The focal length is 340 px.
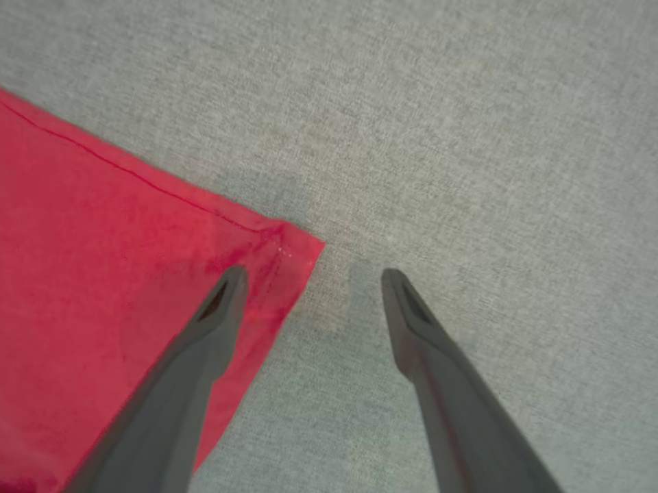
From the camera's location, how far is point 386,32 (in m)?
0.133

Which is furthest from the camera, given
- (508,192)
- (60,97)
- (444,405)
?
(508,192)

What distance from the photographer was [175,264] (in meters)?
0.128

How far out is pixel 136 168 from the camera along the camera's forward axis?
12.1 centimetres

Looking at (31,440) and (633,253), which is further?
(633,253)

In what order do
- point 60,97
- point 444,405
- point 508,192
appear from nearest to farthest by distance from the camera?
point 444,405 < point 60,97 < point 508,192

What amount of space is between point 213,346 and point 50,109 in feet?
0.381

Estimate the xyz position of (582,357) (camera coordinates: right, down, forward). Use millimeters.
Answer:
(119, 52, 165)

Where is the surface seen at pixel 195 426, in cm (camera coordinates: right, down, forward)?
(-2.6, 3.6, 6.4)

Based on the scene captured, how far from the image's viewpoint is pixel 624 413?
176 millimetres

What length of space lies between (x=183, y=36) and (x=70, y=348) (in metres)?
0.131

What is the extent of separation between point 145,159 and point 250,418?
11.7 centimetres

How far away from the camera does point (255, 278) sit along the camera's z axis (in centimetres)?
13.0

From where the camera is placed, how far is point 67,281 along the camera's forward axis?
0.123 metres

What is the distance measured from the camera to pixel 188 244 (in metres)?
0.128

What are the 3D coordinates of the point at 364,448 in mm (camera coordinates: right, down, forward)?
(16, 92, 154)

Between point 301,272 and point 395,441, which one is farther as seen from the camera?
point 395,441

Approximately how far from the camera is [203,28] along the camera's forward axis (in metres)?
0.121

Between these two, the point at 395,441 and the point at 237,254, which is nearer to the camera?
the point at 237,254

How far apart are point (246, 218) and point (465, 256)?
93 mm

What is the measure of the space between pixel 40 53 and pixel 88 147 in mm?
40

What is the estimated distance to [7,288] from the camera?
4.73 inches

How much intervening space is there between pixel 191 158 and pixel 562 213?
6.22 inches
